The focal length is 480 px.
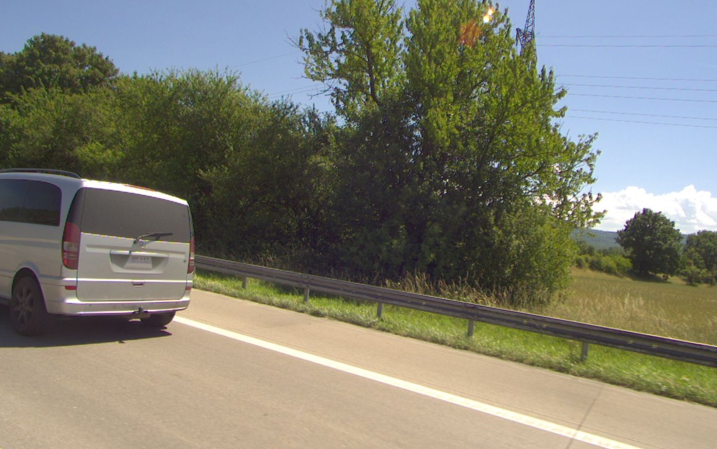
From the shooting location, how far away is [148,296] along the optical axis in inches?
193

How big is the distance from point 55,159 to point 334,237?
672 inches

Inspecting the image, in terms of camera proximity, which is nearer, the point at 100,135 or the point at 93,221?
the point at 93,221

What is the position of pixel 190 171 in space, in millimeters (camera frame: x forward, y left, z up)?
(20669, 7108, 2136)

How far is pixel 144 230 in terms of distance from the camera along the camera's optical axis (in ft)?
15.9

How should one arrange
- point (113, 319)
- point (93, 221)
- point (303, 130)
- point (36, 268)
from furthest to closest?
point (303, 130) → point (36, 268) → point (93, 221) → point (113, 319)

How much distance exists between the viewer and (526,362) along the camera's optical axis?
25.6ft

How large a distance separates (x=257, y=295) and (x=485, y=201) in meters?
7.93

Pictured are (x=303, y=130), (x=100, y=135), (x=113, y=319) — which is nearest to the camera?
(x=113, y=319)

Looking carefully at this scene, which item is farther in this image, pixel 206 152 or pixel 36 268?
pixel 206 152

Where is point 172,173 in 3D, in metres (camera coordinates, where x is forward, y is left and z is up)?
(20.75, 7.90, 2.04)

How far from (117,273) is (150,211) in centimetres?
67

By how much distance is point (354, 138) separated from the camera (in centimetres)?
1602

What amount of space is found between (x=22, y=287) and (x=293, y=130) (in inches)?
559

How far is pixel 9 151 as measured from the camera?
28.3m

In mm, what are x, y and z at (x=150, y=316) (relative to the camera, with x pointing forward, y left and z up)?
(4910, 2121, -906)

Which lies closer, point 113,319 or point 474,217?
point 113,319

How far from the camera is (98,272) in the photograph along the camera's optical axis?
4887 mm

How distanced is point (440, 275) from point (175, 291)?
424 inches

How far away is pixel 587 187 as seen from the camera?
16.4 m

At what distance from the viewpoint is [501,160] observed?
1737 cm

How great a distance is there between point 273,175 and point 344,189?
3.29 metres

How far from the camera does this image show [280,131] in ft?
60.6
